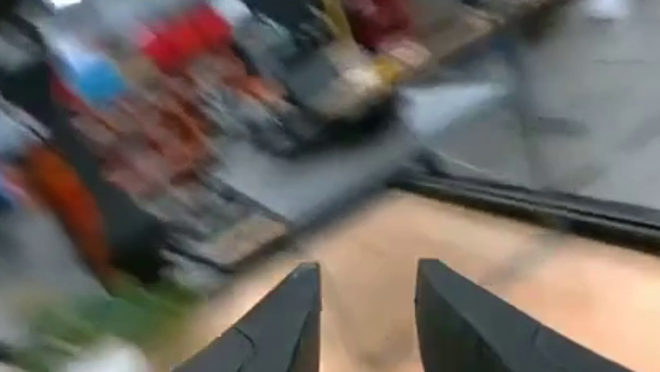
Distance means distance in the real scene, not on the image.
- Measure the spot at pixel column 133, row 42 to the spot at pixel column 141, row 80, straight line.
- 15 centimetres
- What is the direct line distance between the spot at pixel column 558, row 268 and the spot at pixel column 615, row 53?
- 382 centimetres
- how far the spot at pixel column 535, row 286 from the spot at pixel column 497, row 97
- 16 centimetres
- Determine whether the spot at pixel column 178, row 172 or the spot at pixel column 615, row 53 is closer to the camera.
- the spot at pixel column 178, row 172
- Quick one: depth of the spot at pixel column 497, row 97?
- 44 centimetres
